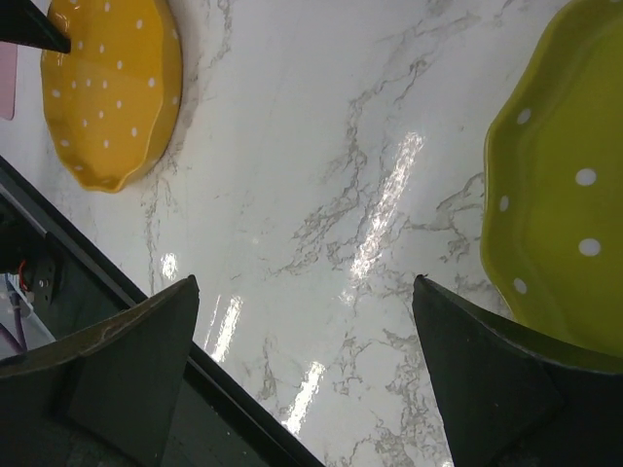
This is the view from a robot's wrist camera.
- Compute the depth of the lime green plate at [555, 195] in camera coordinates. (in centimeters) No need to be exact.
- about 16 cm
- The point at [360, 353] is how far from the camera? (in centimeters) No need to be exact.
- about 23 cm
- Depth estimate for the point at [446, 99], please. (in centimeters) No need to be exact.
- about 19 cm
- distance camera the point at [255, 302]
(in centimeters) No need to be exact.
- about 28 cm
